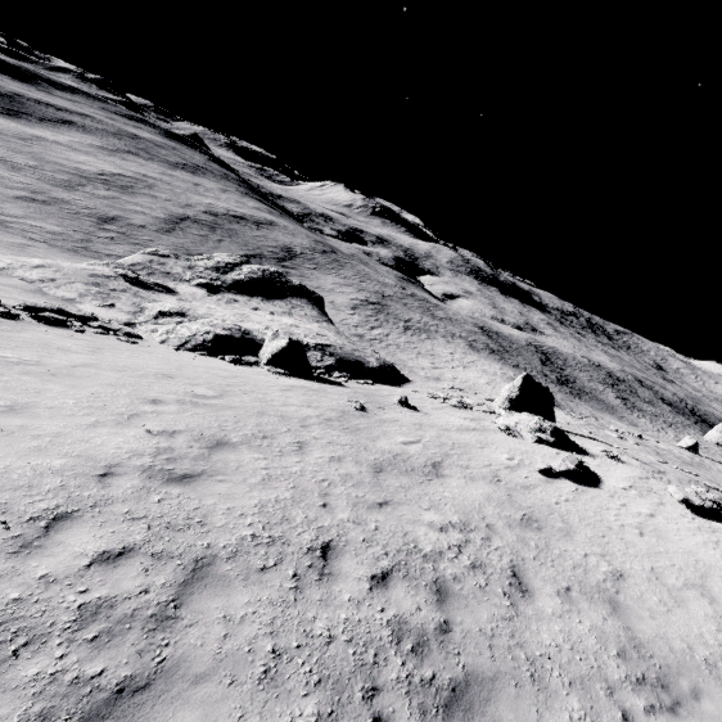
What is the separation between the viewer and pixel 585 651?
699 centimetres

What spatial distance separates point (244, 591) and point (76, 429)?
17.4 ft

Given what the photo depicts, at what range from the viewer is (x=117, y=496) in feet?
22.8

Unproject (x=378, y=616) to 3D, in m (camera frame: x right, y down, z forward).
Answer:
(0.27, 3.94, 6.30)

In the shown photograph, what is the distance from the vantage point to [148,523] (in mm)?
6576

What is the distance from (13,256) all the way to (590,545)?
122ft

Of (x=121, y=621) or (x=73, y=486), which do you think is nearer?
(x=121, y=621)

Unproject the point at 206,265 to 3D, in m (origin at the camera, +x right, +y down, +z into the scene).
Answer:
(-15.49, -9.56, 41.66)

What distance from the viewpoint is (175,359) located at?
56.7ft

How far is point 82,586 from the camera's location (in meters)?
5.24

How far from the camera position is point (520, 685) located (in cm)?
599

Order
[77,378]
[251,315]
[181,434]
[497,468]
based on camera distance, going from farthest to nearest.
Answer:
[251,315]
[497,468]
[77,378]
[181,434]

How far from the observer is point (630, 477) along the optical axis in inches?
587

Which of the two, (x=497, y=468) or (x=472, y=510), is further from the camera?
(x=497, y=468)

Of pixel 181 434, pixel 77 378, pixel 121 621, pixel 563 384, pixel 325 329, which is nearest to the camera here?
pixel 121 621

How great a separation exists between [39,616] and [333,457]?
6827 millimetres

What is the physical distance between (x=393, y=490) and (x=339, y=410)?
17.9 feet

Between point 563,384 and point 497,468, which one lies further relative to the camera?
point 563,384

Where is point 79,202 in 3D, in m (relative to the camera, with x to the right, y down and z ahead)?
(-37.58, -21.12, 55.85)

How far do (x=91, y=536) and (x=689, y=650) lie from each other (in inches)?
428

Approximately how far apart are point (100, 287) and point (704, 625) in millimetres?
31530

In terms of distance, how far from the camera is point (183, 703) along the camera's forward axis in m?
4.40

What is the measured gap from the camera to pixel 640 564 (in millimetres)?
9986
